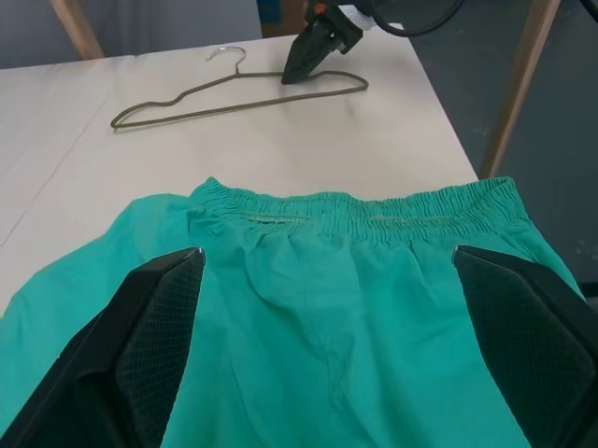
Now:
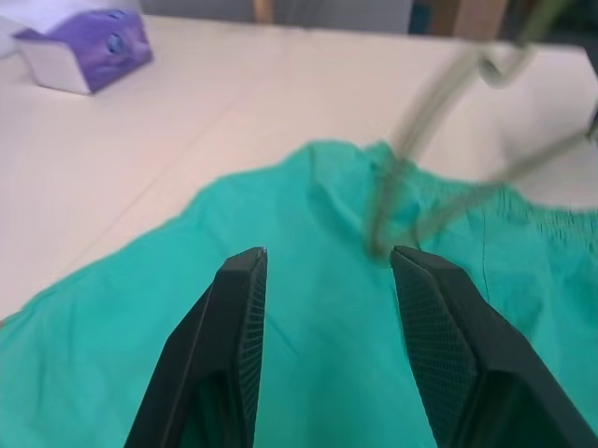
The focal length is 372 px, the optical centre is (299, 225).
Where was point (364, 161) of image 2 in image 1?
[182, 213]
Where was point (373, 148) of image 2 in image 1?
[198, 191]
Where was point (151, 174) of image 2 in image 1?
out of view
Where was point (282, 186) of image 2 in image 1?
[107, 262]
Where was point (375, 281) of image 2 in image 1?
[208, 350]
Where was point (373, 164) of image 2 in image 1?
[191, 213]
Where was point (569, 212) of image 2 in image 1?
[395, 204]
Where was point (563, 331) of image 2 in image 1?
[394, 343]
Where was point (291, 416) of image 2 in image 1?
out of view
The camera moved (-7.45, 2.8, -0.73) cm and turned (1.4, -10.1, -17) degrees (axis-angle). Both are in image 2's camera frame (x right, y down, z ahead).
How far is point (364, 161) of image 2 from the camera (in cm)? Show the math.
In image 1: (182, 213)
Lens distortion: small
Without the rotation = (182, 213) rotated by (-1.4, 10.1, 17) degrees = (257, 199)
Disparity in x = 257 - 364 = -107 px
Pixels from centre = 257 - 299 = -42 px
Depth = (focal length * move right - pixels from centre * move ahead) / disparity = (372 * (-7.45) - (-42) * (-0.73)) / (-107) = (-2771.4 - 30.66) / (-107) = -2802.06 / (-107) = 26.2 cm
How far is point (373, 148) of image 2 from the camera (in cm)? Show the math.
In image 1: (198, 191)
Lens distortion: small
Without the rotation = (198, 191) rotated by (-1.4, 10.1, 17) degrees = (278, 183)
Disparity in x = 278 - 373 = -95 px
Pixels from centre = 278 - 299 = -21 px
Depth = (focal length * move right - pixels from centre * move ahead) / disparity = (372 * (-7.45) - (-21) * (-0.73)) / (-95) = (-2771.4 - 15.33) / (-95) = -2786.73 / (-95) = 29.3 cm
